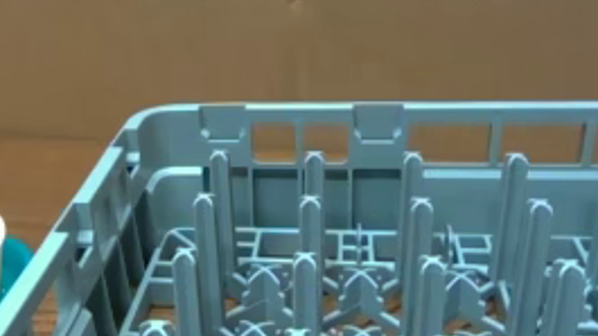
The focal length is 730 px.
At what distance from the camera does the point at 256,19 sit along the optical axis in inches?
23.76

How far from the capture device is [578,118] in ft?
1.448

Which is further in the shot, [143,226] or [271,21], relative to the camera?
[271,21]

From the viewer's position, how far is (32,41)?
0.654m

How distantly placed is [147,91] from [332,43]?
0.172 m

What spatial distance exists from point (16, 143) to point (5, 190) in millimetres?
111

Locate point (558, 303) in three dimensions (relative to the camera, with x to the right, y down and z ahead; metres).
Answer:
(0.104, 0.055, 0.313)

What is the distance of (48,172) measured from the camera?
2.018 feet

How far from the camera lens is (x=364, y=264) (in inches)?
17.48

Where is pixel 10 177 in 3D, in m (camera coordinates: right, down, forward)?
(-0.251, 0.008, 0.611)

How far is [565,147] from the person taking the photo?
470 millimetres

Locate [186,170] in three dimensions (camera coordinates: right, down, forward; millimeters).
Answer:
(-73, 1, 463)

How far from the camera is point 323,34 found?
0.598 metres

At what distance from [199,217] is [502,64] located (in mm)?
317

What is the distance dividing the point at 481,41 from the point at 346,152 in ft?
0.582

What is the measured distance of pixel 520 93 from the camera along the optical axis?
1.928 ft

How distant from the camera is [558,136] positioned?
1.533ft

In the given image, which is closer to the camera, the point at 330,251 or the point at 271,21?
the point at 330,251

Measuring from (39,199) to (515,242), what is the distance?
357mm

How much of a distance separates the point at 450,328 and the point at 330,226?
0.103 metres
